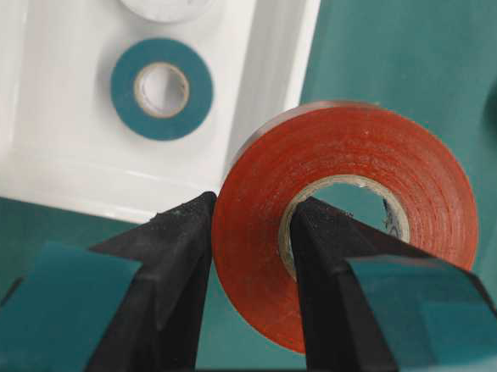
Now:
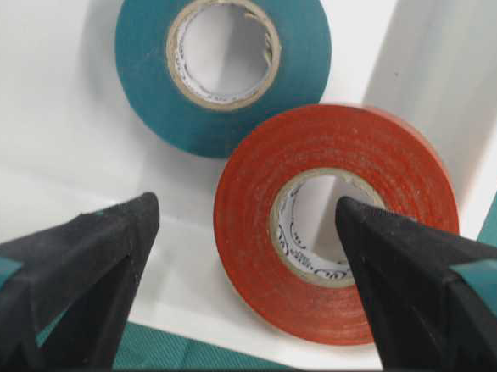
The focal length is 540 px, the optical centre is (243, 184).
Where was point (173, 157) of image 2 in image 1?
[144, 144]
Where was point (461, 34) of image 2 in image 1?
[277, 70]
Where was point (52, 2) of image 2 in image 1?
[77, 71]
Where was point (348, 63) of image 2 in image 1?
[227, 89]
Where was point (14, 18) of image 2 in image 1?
[59, 80]
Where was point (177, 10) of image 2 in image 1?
[138, 71]
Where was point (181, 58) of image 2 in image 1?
[143, 93]
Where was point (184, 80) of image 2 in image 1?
[145, 104]
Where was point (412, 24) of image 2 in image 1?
[256, 67]
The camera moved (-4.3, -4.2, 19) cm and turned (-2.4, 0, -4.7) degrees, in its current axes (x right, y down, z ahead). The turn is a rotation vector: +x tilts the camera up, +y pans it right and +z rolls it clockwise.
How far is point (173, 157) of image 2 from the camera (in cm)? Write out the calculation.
Same point in image 1: (144, 144)
Lens distortion: small
Corrected for the turn = (144, 144) rotated by (2.4, 0, 4.7) degrees = (148, 113)
Shift in y = 113 - 157 = -44 px
Pixels from centre = 113 - 184 = -71 px
Depth = (focal length × move down - pixels from centre × move ahead) / shift = (540 × (-4.2) - (-71) × 19) / (-44) = (-2268 - (-1349)) / (-44) = -919 / (-44) = 20.9 cm
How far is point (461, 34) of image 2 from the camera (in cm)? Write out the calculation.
Same point in image 1: (277, 70)
Lens distortion: small
Corrected for the turn = (277, 70) rotated by (2.4, 0, 4.7) degrees = (288, 49)
Shift in x = 288 - 461 = -173 px
Pixels from centre = 288 - 243 = 45 px
Depth = (focal length × move right - pixels from centre × move ahead) / shift = (540 × (-4.3) - 45 × 19) / (-173) = (-2322 - 855) / (-173) = -3177 / (-173) = 18.4 cm
